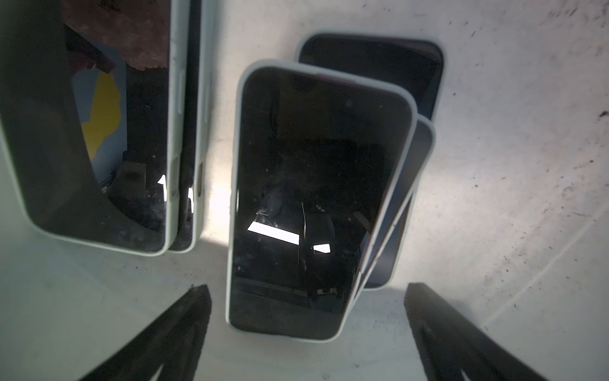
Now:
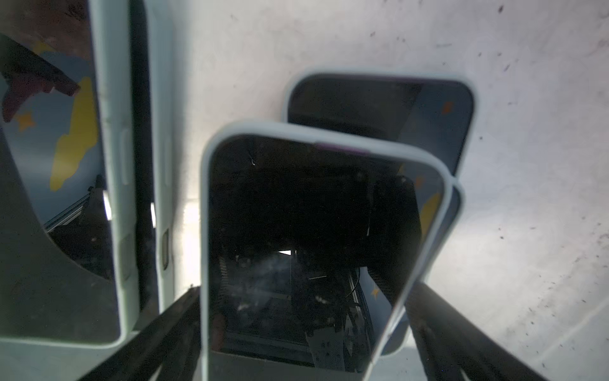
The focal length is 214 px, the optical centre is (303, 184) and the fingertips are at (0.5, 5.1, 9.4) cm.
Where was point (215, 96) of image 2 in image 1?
[243, 53]
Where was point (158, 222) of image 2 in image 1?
[197, 151]
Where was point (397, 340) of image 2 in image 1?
[385, 277]
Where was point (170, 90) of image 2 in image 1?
[210, 48]
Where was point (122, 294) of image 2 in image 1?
[169, 206]
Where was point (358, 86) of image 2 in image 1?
[353, 46]
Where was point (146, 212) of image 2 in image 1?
[189, 143]
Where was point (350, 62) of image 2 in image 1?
[346, 26]
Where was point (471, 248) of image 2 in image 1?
[450, 195]
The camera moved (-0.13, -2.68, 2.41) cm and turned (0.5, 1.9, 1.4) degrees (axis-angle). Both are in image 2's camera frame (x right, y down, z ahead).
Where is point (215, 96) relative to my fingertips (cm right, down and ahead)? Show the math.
Same point in image 1: (243, 53)
Lens distortion: small, but non-square pixels can throw off triangulation
Depth ≈ 7.7 cm
Right of the camera ≈ -3.2 cm
Down from the camera ≈ -3.0 cm
From the fingertips = (right, down, depth) - fingertips = (-3.2, -3.0, 7.7) - (0.5, 5.1, 9.4) = (-3.7, -8.1, -1.7) cm
Between the fingers? no
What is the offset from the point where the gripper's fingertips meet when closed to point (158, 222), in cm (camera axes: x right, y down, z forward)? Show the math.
Same point in image 1: (197, 151)
Lens distortion: small, but non-square pixels can throw off triangulation
Depth ≈ 8.4 cm
Right of the camera = (x - centre x) × depth / focal length = (158 - 303) × 8.4 / 214 = -5.7 cm
Down from the camera = (y - centre y) × depth / focal length = (222 - 184) × 8.4 / 214 = 1.5 cm
From the fingertips = (right, down, depth) - fingertips = (-5.7, 1.5, 8.4) - (0.5, 5.1, 9.4) = (-6.2, -3.6, -1.0) cm
Between the fingers? no
